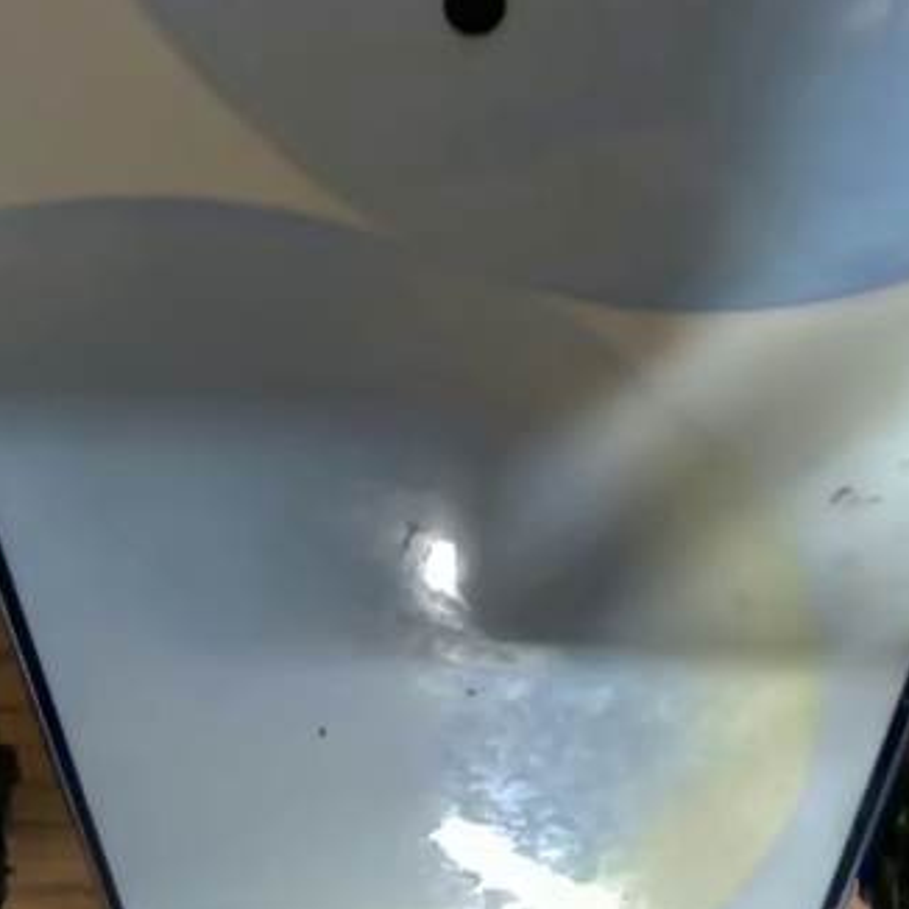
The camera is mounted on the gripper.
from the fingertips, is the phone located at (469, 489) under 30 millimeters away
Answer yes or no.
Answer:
no
